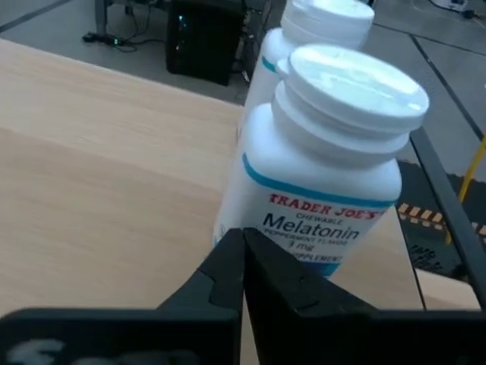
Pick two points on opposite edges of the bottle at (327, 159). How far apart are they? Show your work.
Actual span: about 5.1 cm
Edge pixels: (244, 132), (400, 184)
Apparent span = sqrt((400 - 244)^2 + (184 - 132)^2) = 164 px
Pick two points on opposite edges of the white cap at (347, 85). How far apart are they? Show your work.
Actual span: about 3.9 cm
Edge pixels: (285, 60), (423, 116)
Apparent span = sqrt((423 - 285)^2 + (116 - 60)^2) = 149 px
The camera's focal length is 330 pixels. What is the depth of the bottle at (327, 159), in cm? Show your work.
Distance = focal length * actual span / apparent span = 330 * 5.1 / 164 = 10.3 cm
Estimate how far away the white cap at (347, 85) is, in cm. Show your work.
Distance = focal length * actual span / apparent span = 330 * 3.9 / 149 = 8.6 cm
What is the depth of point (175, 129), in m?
0.19
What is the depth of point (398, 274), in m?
0.15
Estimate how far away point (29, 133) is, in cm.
16.7
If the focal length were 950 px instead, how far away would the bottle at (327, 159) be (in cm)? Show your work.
Distance = focal length * actual span / apparent span = 950 * 5.1 / 164 = 29.5 cm
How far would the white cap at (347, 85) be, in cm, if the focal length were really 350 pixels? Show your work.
Distance = focal length * actual span / apparent span = 350 * 3.9 / 149 = 9.2 cm
